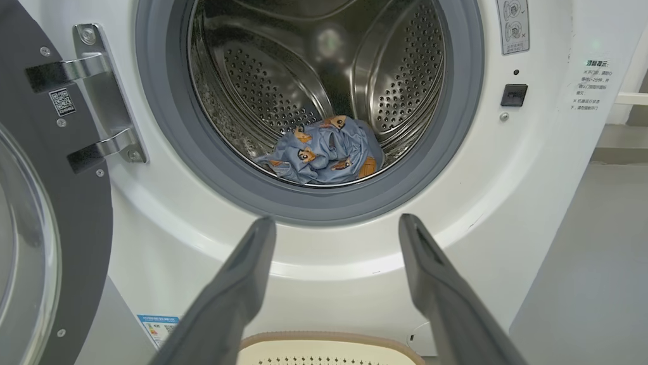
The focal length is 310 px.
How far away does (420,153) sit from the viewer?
33.5 cm

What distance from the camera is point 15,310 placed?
214mm

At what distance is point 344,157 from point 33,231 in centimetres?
31.7

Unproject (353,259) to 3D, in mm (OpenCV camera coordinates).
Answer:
(39, 101, 409)

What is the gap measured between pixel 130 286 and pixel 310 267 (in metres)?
0.246

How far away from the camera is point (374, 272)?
1.313 ft

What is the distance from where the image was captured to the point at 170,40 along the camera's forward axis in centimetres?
28.7

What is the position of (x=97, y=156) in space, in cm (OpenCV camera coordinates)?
(-21.2, -2.5, 29.8)

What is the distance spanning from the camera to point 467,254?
0.373 metres

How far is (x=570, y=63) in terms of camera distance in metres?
0.246

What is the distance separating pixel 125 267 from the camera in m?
0.413

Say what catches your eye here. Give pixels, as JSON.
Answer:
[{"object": "steel drum", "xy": [321, 45]}]

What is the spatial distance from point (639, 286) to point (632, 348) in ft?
0.607

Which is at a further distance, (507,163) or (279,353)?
(279,353)

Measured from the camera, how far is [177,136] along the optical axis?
1.075ft

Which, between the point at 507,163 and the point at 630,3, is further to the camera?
the point at 507,163

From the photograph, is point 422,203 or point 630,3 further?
point 422,203

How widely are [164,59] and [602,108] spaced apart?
0.411 meters
